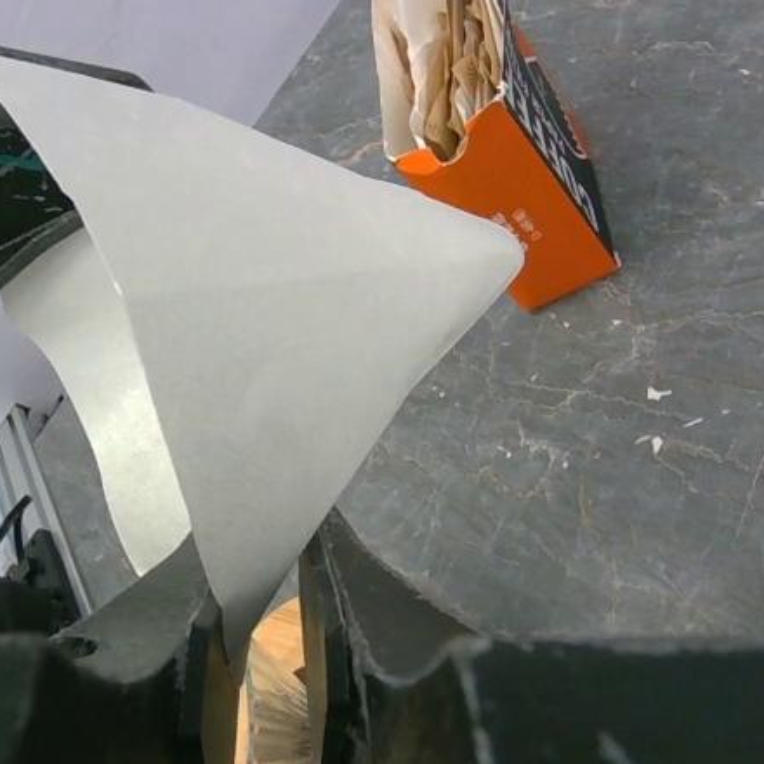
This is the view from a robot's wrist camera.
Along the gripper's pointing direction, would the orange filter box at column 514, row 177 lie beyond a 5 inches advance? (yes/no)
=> Yes.
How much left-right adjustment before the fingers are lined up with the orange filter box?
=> Right by 4.1 inches.
